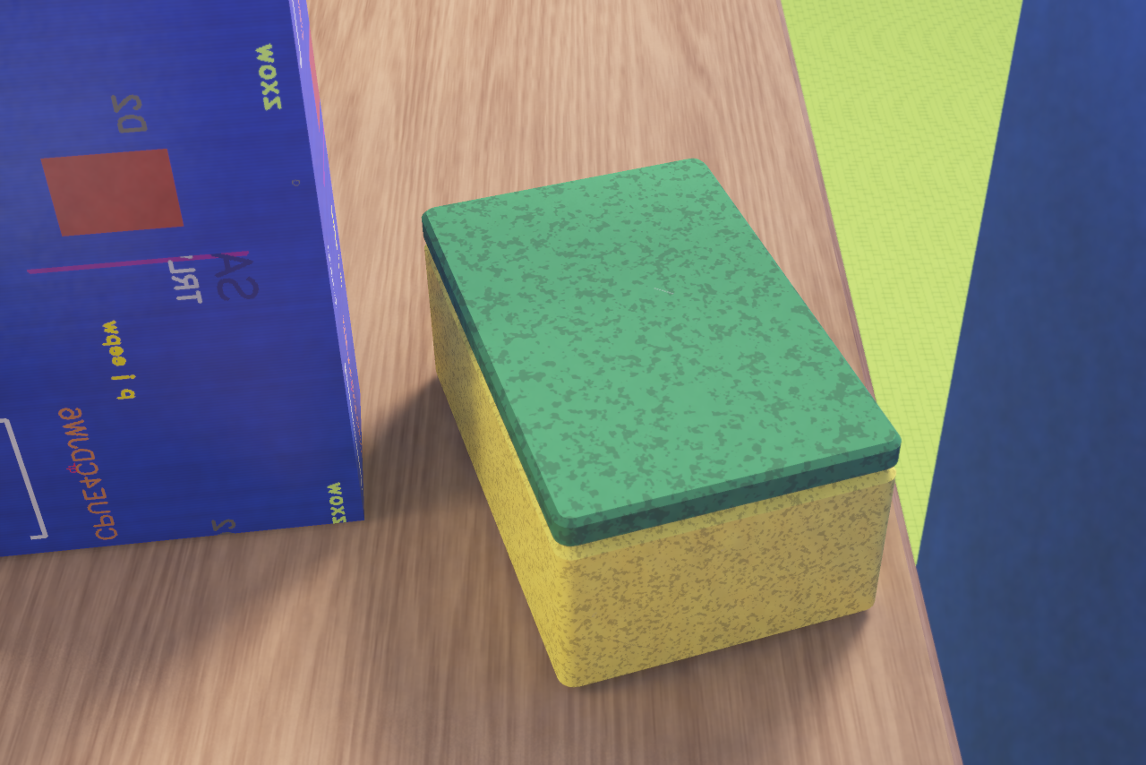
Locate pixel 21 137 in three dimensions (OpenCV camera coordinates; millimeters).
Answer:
(-81, -36, 227)

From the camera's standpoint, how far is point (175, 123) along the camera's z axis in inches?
9.01

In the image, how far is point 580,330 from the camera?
264 mm

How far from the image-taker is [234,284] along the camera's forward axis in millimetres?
249

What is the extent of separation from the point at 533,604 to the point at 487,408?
3.4 cm

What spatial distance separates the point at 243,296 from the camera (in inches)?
9.86

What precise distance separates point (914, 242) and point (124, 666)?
177.7 cm

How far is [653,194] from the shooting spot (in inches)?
11.63

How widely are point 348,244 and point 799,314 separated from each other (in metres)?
0.127

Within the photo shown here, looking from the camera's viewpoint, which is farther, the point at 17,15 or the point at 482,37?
the point at 482,37

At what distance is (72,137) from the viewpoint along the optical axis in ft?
0.749

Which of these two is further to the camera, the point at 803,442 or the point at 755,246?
the point at 755,246

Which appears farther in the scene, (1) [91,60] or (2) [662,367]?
(2) [662,367]

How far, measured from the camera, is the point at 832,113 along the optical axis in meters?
2.189

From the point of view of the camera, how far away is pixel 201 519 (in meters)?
0.281

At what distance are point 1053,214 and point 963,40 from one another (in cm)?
163.4

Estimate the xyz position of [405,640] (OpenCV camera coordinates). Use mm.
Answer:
(-29, 44, 266)
